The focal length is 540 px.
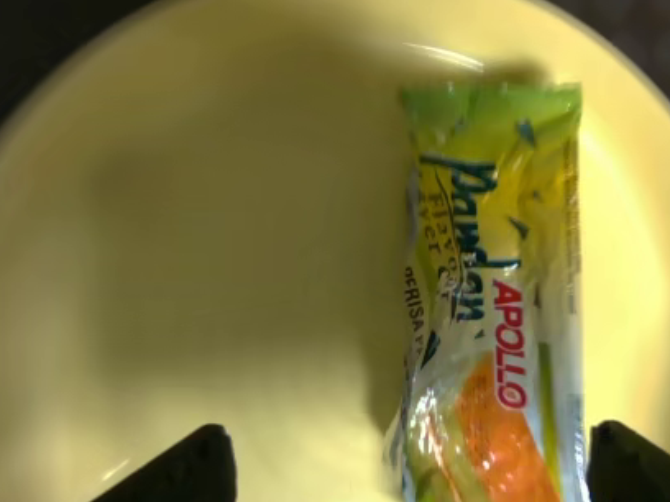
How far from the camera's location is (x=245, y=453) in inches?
5.18

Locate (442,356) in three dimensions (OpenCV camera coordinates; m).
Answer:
(0.024, 0.023, 0.114)

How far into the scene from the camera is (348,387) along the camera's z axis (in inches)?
5.27

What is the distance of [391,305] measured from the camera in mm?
135

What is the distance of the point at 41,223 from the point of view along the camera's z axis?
0.119 m

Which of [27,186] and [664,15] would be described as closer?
[27,186]

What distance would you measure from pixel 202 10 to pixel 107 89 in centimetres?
2.5

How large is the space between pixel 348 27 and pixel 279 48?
0.054 feet

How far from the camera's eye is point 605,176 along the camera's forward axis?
13.0cm

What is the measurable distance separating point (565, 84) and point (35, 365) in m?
0.135

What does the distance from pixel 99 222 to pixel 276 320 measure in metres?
0.045

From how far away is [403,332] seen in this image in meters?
0.135

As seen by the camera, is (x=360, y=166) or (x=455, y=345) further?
(x=360, y=166)

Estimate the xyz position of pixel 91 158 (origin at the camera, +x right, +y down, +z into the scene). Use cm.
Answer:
(-5.2, -2.0, 12.3)

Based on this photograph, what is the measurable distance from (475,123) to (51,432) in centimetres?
11.6

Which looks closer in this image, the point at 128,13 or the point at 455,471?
the point at 455,471

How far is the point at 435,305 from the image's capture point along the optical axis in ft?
0.381

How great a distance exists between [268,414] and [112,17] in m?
0.100

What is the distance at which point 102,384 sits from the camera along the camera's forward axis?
0.418 ft

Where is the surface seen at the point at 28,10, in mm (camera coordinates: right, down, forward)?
(-68, -54, 131)

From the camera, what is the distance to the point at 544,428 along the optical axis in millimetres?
112
